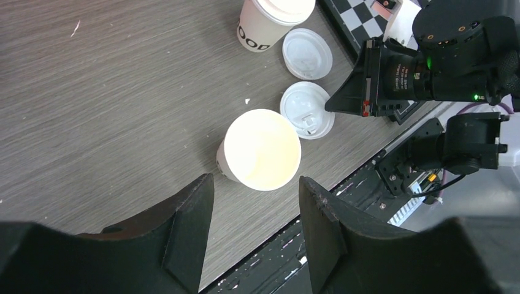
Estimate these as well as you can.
* **gripper nearer the cup at (259, 153) vs the lid at (306, 97):** the cup
